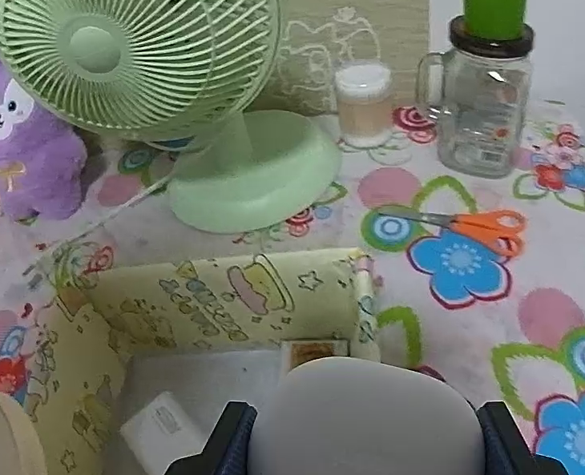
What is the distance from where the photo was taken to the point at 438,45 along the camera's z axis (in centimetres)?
49.6

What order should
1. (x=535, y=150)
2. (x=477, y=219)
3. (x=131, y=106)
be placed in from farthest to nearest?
(x=535, y=150), (x=477, y=219), (x=131, y=106)

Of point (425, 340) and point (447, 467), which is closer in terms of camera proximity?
point (447, 467)

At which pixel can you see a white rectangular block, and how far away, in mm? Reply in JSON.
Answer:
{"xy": [162, 434], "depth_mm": 285}

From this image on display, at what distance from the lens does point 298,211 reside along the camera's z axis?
447 millimetres

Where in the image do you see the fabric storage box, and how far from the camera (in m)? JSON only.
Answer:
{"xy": [226, 294], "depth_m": 0.303}

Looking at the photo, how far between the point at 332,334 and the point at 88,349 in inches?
6.50

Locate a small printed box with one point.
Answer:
[314,354]

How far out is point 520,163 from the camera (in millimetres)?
449

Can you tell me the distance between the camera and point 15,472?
0.115 m

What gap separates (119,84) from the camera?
29.6 cm

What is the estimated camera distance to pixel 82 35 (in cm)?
26.4

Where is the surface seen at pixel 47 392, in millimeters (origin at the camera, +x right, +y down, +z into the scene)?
(-148, 86, 257)

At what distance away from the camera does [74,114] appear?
33.2 centimetres

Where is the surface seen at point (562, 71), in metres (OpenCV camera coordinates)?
(0.313, -0.208, 0.504)

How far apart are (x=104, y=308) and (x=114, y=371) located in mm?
48

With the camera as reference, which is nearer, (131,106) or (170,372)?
(131,106)

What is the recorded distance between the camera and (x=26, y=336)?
0.411 metres

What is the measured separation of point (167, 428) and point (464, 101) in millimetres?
340

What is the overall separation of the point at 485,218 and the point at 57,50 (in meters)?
0.358
